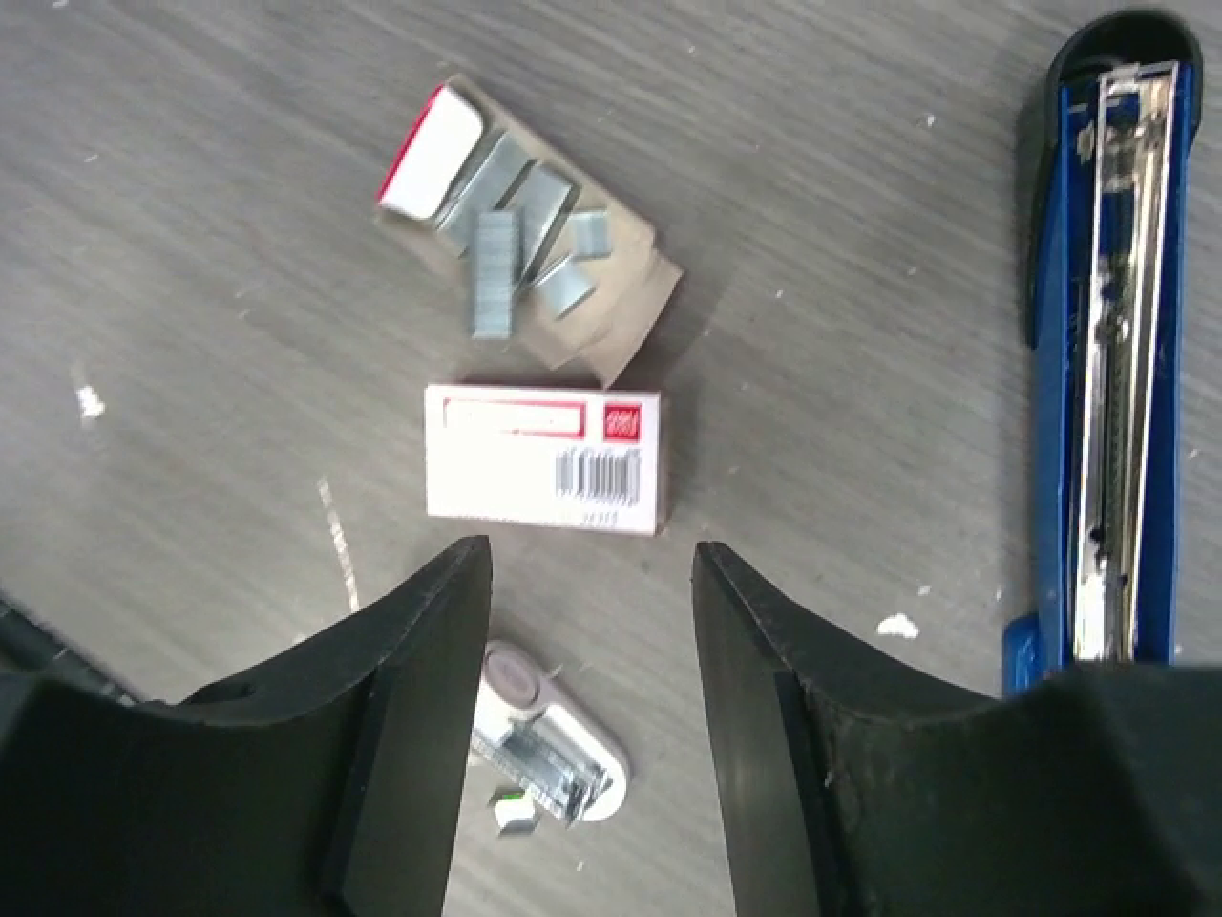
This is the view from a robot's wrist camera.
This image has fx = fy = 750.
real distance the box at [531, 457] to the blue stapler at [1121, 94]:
154 millimeters
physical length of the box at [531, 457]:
70 millimeters
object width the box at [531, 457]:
38 millimeters
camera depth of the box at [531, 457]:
208 millimeters
